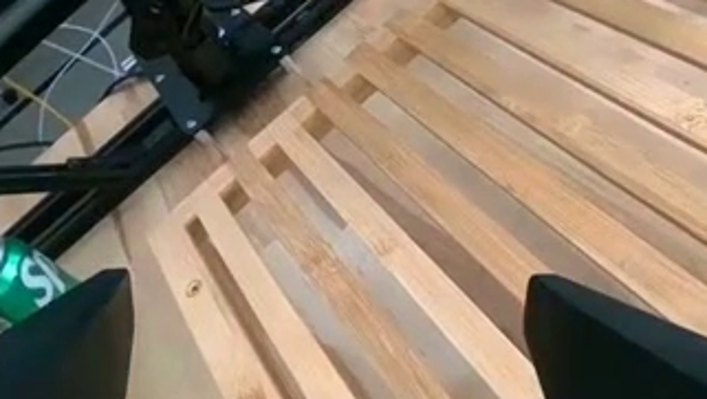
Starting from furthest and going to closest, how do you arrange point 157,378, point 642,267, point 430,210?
point 157,378, point 430,210, point 642,267

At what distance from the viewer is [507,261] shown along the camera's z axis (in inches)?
10.34

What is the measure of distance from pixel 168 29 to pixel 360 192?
38.8 cm

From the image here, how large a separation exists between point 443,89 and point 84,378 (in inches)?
10.68

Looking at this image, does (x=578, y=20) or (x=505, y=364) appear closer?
(x=505, y=364)

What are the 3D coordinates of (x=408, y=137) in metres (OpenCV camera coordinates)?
(0.024, -0.028, 0.325)

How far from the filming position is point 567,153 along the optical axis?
279 millimetres

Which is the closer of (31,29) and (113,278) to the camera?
(113,278)

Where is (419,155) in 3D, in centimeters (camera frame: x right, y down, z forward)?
(2.8, -1.9, 31.4)

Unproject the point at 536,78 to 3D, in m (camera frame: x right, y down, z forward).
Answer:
(0.076, -0.051, 0.307)

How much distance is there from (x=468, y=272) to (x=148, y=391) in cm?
35.5

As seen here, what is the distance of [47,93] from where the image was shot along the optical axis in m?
2.941

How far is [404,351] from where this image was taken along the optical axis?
26.1 centimetres

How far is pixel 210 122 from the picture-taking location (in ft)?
2.225

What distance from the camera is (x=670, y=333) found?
0.285 ft

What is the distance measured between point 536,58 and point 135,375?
0.401m

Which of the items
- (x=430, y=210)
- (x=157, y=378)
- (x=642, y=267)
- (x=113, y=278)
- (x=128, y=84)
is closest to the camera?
(x=113, y=278)

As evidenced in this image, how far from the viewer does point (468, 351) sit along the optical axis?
0.821 ft

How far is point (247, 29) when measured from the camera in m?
0.686

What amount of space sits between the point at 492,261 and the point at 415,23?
14.8cm

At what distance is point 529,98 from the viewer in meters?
0.302

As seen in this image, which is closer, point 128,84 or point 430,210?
point 430,210

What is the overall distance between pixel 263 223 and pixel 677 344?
0.858 feet
